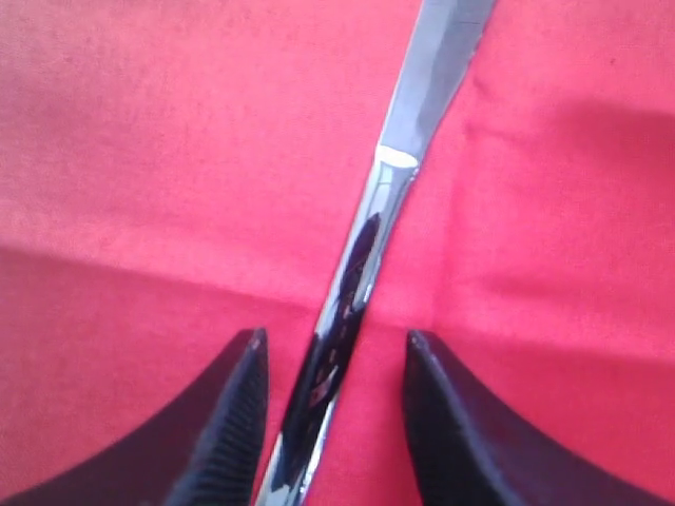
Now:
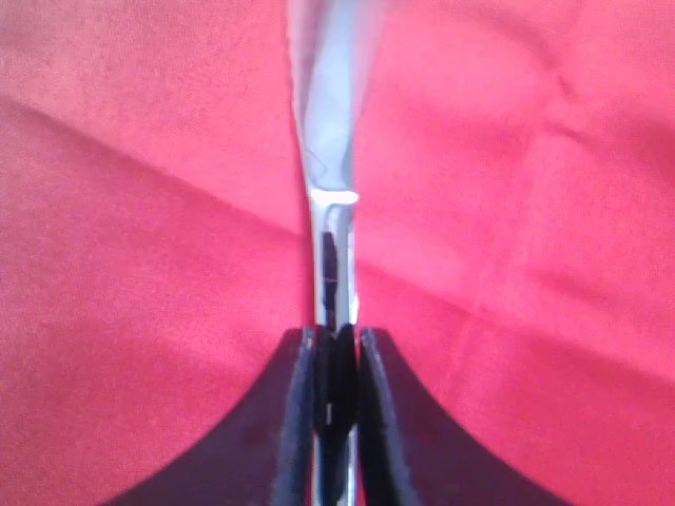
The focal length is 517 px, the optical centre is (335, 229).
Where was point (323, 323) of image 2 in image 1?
moved
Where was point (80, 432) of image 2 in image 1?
out of view
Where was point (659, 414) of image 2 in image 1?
out of view
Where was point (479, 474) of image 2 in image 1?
on the gripper
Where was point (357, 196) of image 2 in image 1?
moved
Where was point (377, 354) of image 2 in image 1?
on the gripper
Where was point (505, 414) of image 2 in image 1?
hidden
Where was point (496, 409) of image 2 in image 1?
hidden
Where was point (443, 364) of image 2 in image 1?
hidden
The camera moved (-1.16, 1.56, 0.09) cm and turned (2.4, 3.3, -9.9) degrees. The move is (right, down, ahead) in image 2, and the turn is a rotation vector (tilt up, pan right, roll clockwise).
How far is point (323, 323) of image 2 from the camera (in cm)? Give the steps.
Same point in image 1: it moved, so can't triangulate
Depth ≈ 11.9 cm
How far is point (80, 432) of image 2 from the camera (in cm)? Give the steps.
Same point in image 1: out of view, so can't triangulate
Depth ≈ 11.5 cm
